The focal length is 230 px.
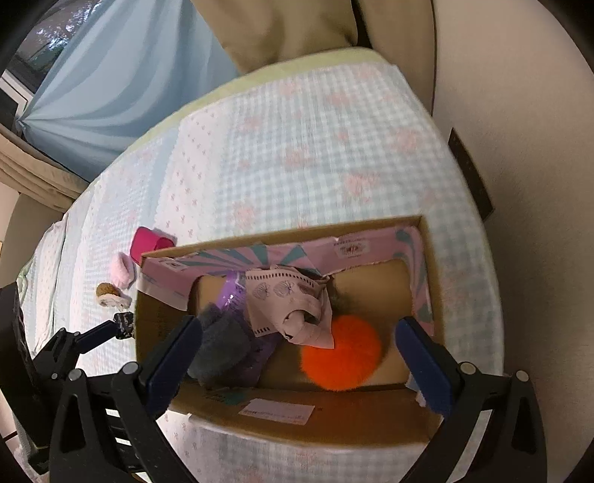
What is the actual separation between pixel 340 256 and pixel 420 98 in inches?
24.30

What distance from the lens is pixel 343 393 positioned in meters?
0.199

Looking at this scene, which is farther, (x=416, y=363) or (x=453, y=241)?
(x=453, y=241)

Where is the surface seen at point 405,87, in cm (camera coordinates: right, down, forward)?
(20.0, -29.0, 32.7)

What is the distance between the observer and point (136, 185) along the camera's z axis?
0.502 metres

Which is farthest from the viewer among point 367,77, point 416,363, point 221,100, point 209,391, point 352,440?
point 221,100

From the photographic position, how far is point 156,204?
43.5 cm

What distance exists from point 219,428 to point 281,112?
0.473 meters

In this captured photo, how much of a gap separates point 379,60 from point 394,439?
25.42 inches

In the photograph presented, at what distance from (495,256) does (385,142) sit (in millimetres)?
364

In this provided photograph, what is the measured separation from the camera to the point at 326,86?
37.9 cm

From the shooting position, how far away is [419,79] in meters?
0.452

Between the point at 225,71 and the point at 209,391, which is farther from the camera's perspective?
the point at 225,71

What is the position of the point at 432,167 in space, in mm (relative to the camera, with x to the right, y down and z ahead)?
(179, -100, 259)

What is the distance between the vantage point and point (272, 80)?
0.448 meters

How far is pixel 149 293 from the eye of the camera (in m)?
0.242

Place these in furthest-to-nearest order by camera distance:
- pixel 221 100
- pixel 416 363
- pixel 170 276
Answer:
pixel 221 100 → pixel 170 276 → pixel 416 363

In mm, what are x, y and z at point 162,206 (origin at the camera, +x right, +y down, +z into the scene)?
(-278, -76, 421)

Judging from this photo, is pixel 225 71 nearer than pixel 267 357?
No

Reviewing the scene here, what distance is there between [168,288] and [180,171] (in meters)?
0.280

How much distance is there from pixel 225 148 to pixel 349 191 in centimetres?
26.1

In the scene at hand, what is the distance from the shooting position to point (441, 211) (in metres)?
0.236

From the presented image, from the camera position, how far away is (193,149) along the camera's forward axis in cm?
44.6
